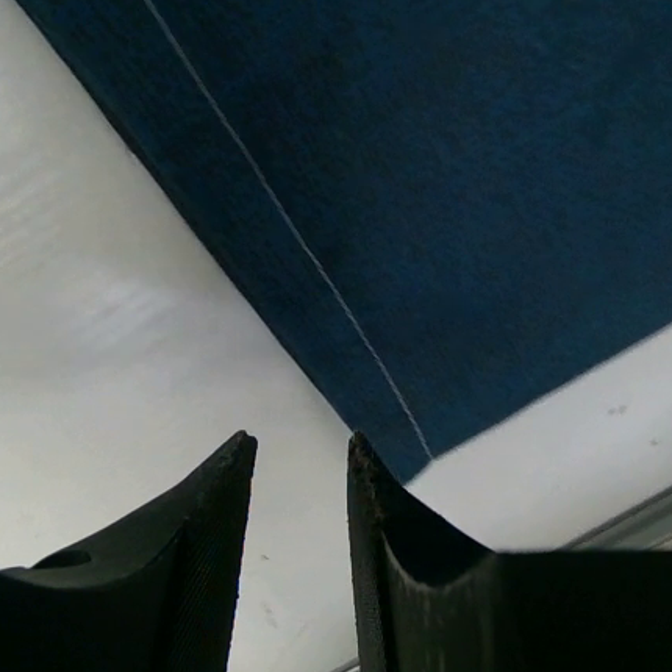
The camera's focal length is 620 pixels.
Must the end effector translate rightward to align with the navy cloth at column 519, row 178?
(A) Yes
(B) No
(A)
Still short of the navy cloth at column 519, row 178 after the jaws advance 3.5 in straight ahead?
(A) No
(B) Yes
(A)
